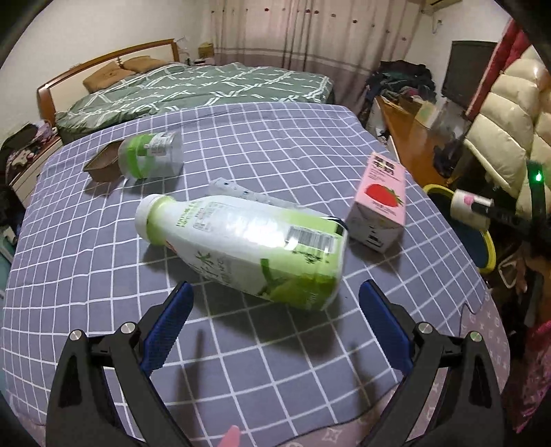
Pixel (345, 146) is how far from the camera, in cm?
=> 30.3 cm
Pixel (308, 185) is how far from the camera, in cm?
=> 22.8 cm
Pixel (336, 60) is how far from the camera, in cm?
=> 197.6 cm
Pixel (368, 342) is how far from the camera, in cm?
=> 12.4 cm
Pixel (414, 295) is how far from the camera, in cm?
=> 14.9 cm
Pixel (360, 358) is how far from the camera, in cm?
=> 11.7 cm
